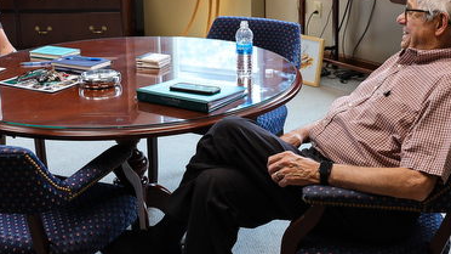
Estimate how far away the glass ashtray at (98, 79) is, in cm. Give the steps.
Endpoints: (79, 82), (121, 76)
Actual size ≈ 14.3 cm
Size in pixels = √((121 − 79)² + (82 − 76)²) = 42 px
Focal length ≈ 780 px
Distance = focal length × actual size / size in pixels = 780 × 14.3 / 42 = 265.6 cm
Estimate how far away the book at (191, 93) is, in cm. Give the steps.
Endpoints: (138, 88), (234, 100)
Actual size ≈ 30.1 cm
Size in pixels = √((234 − 138)² + (100 − 88)²) = 97 px
Distance = focal length × actual size / size in pixels = 780 × 30.1 / 97 = 242.0 cm
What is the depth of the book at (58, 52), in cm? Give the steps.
Endpoints: (29, 52), (80, 52)
Actual size ≈ 20.9 cm
Size in pixels = 80 − 29 = 51 px
Distance = focal length × actual size / size in pixels = 780 × 20.9 / 51 = 319.6 cm
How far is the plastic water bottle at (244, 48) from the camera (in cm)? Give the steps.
Endpoints: (244, 19), (244, 77)
Actual size ≈ 22.6 cm
Size in pixels = 77 − 19 = 58 px
Distance = focal length × actual size / size in pixels = 780 × 22.6 / 58 = 303.9 cm
